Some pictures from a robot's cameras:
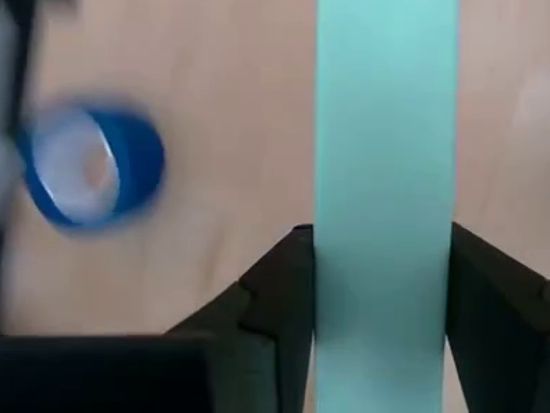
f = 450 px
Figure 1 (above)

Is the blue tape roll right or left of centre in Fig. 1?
Left.
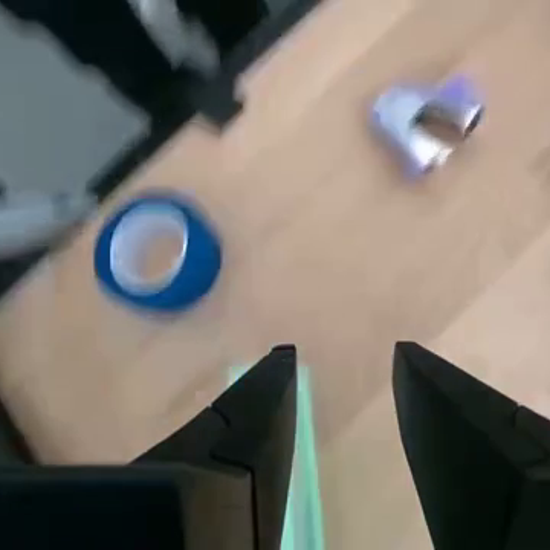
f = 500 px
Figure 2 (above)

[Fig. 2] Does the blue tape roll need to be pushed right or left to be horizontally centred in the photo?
Right.
